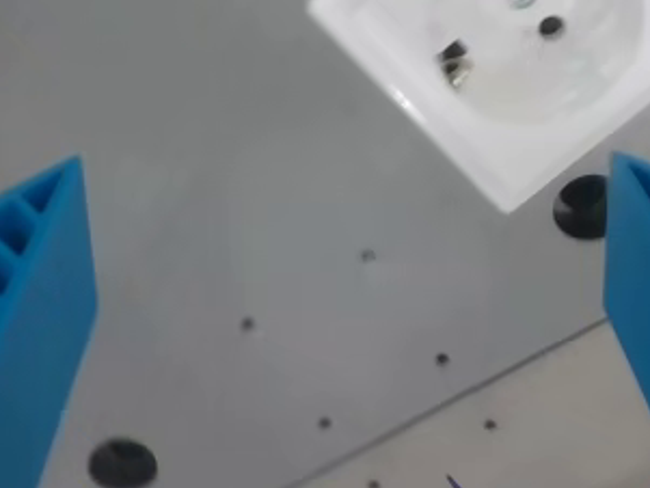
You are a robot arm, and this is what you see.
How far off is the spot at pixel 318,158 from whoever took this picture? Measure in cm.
Around 31.0 centimeters.
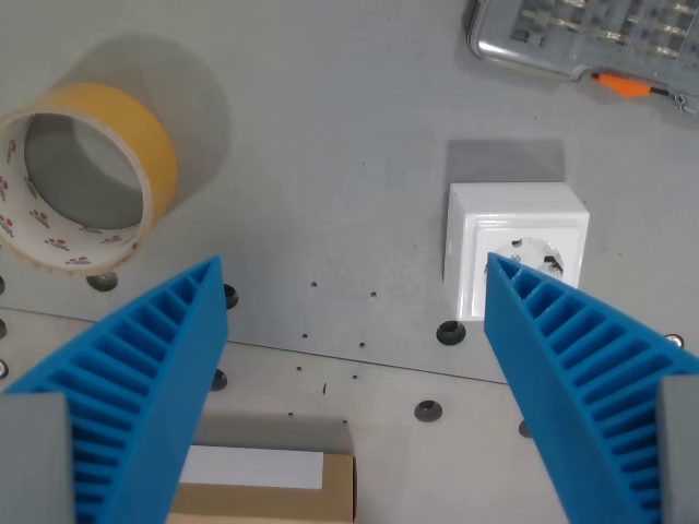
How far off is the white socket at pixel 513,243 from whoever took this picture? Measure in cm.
Around 34.7 centimeters.
